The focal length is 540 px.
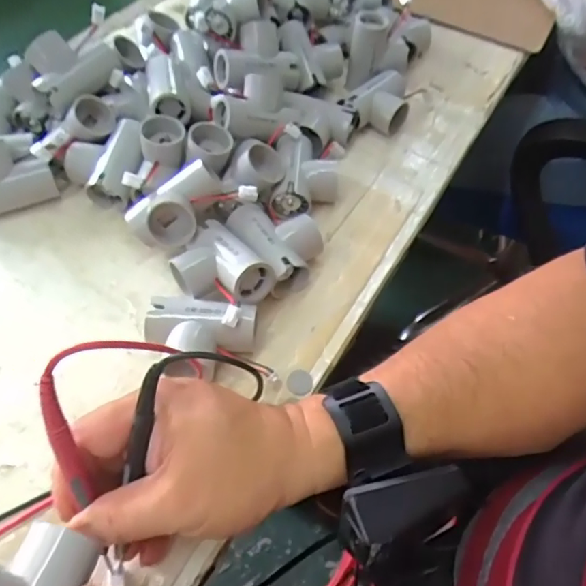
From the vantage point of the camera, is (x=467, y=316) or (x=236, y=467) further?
(x=467, y=316)

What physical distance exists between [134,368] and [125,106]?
0.895 ft

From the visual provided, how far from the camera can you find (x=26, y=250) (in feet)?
1.407

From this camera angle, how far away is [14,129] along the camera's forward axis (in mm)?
491

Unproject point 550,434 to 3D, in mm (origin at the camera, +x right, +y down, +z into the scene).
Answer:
(148, 81, 308)

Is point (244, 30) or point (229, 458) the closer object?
point (229, 458)

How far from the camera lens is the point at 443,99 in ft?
1.871

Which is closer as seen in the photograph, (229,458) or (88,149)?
(229,458)

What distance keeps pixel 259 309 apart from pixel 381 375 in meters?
0.115

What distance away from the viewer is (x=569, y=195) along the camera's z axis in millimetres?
801

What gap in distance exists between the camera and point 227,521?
25.9cm

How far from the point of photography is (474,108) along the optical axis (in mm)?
561

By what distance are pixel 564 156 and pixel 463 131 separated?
0.241 m

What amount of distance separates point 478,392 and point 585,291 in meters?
0.086

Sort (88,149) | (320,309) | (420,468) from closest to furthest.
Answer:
1. (420,468)
2. (320,309)
3. (88,149)

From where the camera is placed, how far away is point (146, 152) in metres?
0.441

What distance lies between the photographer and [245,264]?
0.370 meters

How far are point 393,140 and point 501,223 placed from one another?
43.5 centimetres

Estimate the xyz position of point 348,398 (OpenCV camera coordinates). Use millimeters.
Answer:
(31, 57, 294)

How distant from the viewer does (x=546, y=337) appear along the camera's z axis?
0.972 feet

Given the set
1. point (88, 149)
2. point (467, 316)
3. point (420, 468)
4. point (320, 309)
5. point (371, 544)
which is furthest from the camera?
point (88, 149)

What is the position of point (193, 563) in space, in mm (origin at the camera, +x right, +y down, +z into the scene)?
(-56, 153, 307)

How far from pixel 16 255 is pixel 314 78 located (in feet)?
1.041
